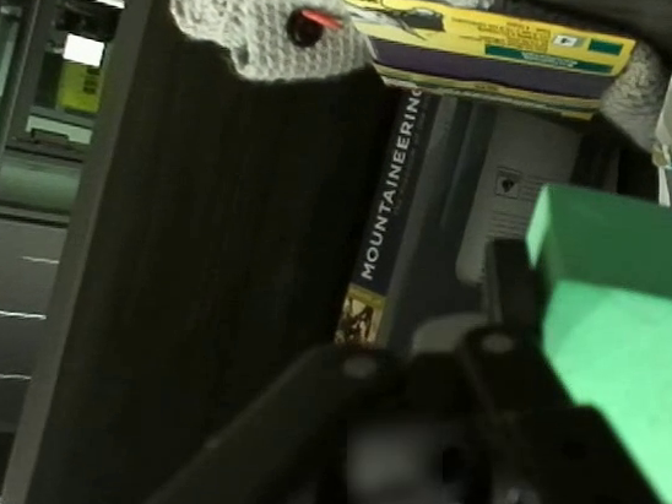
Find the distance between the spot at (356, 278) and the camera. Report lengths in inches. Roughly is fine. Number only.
24

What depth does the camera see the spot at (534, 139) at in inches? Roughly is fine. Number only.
22

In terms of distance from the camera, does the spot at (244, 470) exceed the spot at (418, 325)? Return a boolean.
False

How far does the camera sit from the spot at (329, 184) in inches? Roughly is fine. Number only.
24

